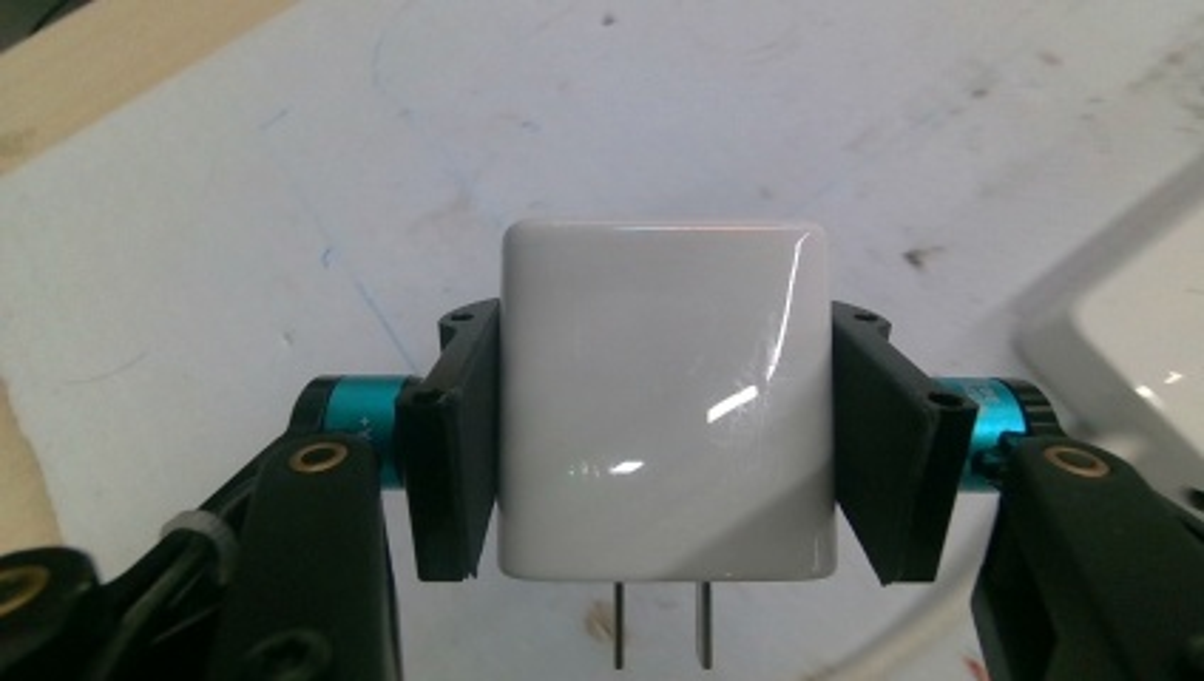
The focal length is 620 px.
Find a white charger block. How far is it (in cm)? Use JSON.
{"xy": [665, 319], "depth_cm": 9.2}
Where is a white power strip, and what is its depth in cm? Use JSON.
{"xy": [1114, 319], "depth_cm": 18.2}
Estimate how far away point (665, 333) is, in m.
0.092
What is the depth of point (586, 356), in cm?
9.2
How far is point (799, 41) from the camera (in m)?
0.249
